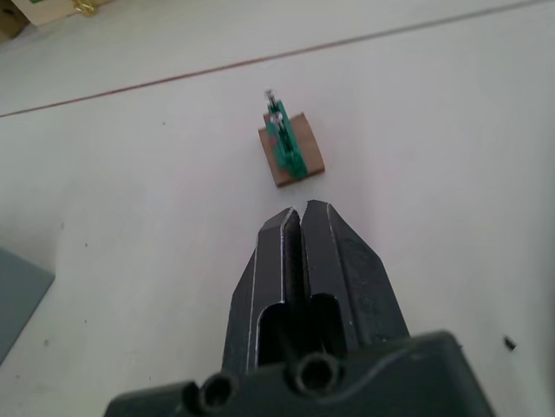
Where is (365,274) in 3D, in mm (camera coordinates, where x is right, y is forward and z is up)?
(17, 65, -13)

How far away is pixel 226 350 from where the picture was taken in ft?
0.205

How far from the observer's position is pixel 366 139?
165 mm

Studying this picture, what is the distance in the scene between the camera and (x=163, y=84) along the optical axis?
22.1cm

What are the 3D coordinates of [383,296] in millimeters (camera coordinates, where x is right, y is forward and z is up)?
(19, 62, -16)

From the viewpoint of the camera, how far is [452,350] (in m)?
0.048

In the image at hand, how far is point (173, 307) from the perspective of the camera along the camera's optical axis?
12.9 centimetres

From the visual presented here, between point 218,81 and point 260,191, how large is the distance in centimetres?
9.3

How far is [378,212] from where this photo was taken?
14.1 cm

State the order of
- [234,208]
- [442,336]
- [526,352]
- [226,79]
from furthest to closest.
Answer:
1. [226,79]
2. [234,208]
3. [526,352]
4. [442,336]

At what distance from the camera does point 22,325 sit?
0.505ft

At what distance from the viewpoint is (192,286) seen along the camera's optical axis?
133 mm

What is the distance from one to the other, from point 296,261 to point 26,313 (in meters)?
0.149

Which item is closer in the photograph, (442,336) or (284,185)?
(442,336)

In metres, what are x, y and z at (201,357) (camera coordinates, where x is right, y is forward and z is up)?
(-0.026, 0.117, -0.052)

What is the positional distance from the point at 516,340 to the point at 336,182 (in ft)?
0.283

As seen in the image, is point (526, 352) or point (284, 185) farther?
point (284, 185)

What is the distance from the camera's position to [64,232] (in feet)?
0.567

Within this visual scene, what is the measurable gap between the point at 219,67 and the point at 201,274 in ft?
0.471

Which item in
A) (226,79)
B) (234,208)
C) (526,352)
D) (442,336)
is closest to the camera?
(442,336)

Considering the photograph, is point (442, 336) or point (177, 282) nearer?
point (442, 336)

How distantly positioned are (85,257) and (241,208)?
8.1 centimetres
